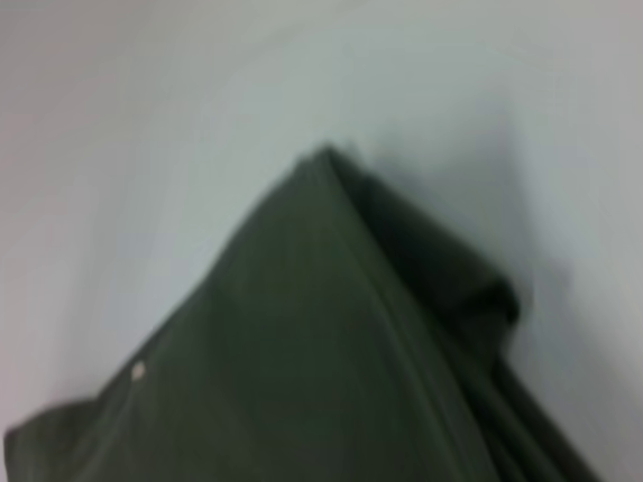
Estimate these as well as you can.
Operator: Estimate the camera's range to the spot at pixel (520, 231). Answer in centimeters. Leave out the unit.
Robot: 27.9
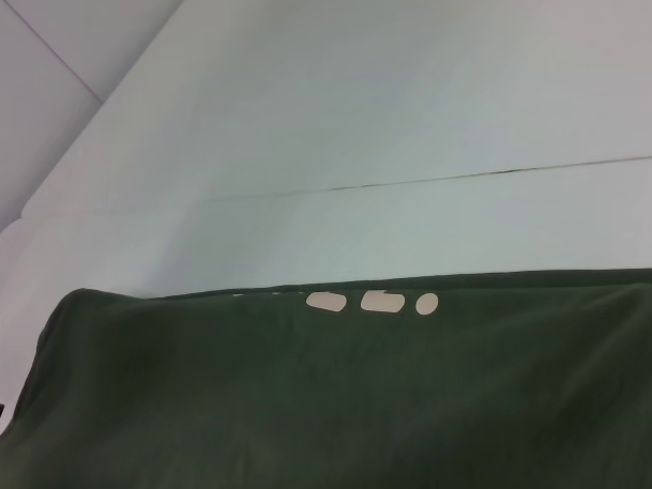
Operator: Estimate the camera's range to the spot at pixel (82, 438). Answer in centimeters. Leave out the unit.
Robot: 43.7
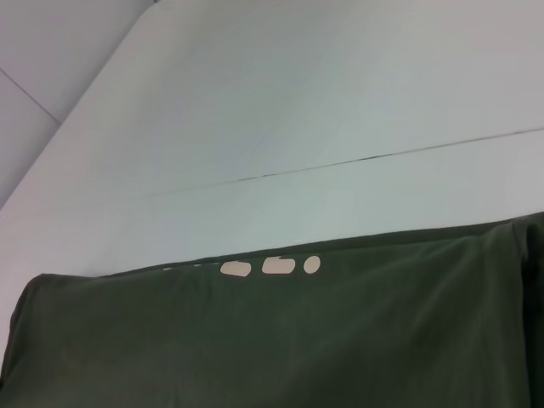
Operator: Estimate the camera's range to the spot at pixel (335, 331). Answer in centimeters. Leave out the unit.
Robot: 30.2
